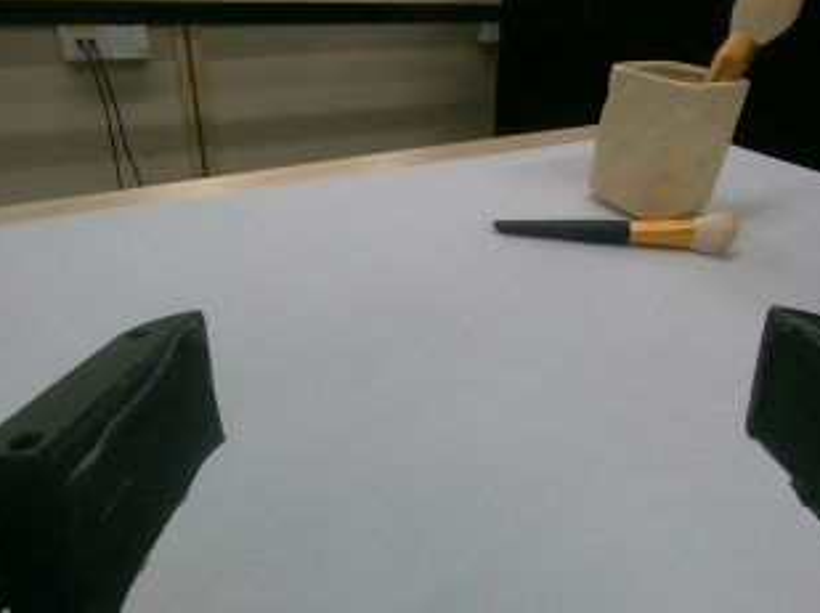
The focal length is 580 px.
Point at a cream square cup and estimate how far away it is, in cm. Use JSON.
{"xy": [670, 115], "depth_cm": 41.2}
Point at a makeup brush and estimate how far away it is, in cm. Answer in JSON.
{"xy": [704, 234], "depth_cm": 40.9}
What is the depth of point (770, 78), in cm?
101.4
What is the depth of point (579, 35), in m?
1.417
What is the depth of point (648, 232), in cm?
41.4
